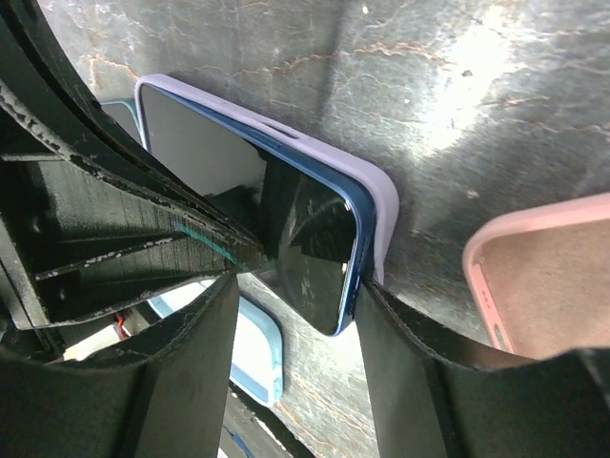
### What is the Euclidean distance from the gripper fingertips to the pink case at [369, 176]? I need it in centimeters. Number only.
5.3

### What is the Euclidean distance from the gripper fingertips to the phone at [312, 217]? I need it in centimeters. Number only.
3.1

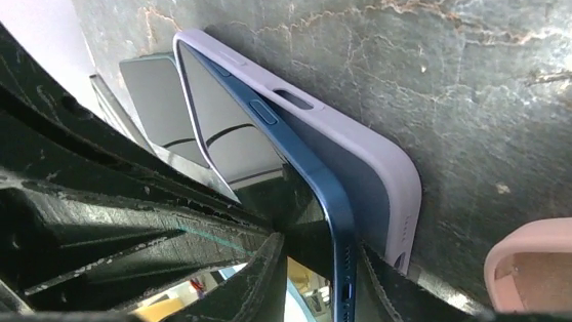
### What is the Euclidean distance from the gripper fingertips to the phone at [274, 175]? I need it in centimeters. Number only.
3.1

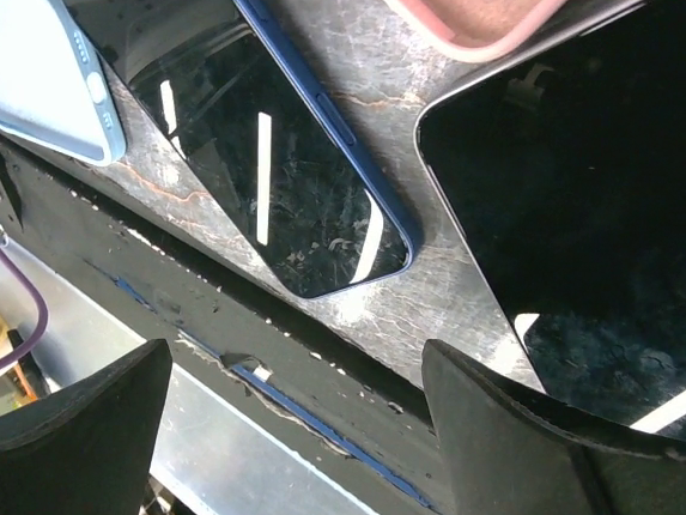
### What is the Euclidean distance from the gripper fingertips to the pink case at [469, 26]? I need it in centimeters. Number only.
9.8

